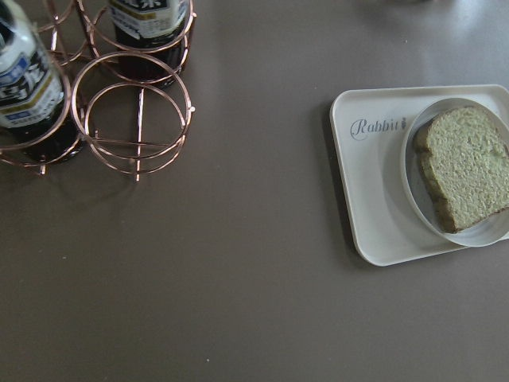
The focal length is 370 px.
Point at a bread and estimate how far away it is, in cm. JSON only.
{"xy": [462, 149], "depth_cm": 46.2}
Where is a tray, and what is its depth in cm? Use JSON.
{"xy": [370, 118], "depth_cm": 46.9}
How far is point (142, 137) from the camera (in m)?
0.385
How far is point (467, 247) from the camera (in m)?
0.492
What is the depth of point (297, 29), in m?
0.454
